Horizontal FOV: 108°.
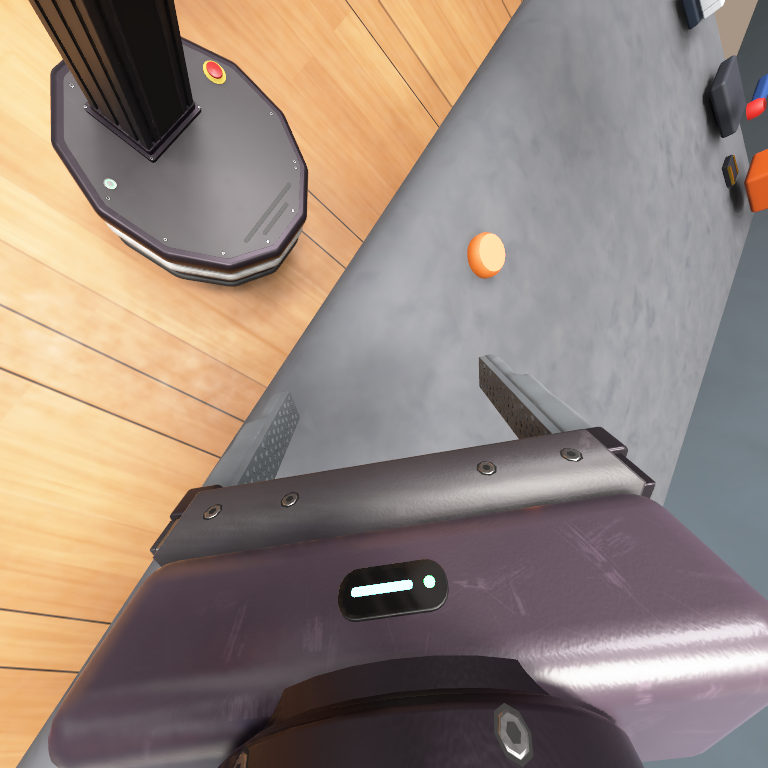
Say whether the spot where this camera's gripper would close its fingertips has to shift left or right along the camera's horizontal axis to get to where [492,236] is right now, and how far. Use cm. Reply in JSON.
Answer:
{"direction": "right", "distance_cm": 11.8}

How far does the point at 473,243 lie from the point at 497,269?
0.040 metres

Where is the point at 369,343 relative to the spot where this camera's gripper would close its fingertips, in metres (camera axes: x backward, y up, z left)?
(-0.096, 0.041, 0.015)

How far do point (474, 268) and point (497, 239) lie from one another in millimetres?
41

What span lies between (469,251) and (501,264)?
4.1cm

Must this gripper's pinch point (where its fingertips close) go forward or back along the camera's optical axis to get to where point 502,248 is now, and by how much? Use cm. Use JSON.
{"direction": "forward", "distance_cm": 14.5}

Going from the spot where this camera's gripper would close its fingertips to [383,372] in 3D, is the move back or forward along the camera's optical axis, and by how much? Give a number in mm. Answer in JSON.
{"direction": "forward", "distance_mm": 102}

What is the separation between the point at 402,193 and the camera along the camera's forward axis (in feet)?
1.027

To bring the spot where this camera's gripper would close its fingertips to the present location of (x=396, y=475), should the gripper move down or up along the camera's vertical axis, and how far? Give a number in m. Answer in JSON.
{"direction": "down", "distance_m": 0.021}

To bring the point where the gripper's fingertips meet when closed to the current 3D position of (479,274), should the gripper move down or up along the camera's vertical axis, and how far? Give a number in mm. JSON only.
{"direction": "up", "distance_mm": 125}

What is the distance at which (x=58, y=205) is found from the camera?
28.92 inches

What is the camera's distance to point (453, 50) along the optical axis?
1.272m

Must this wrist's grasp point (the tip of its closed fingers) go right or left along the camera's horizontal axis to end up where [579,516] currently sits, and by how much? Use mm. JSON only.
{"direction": "right", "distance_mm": 37}

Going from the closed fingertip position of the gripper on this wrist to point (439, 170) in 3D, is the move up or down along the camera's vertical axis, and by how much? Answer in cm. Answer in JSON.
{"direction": "up", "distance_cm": 23.8}

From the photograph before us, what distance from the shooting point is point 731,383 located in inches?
62.38

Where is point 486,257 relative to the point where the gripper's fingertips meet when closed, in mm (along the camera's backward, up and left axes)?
(-134, 140, -111)

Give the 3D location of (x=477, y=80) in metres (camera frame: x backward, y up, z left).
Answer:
(-0.348, 0.386, -0.119)

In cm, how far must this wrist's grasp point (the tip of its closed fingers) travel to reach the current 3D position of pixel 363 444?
11.3

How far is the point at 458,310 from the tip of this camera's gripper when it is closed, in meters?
0.182

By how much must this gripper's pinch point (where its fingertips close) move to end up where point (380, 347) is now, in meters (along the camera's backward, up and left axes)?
(-0.099, 0.038, 0.004)
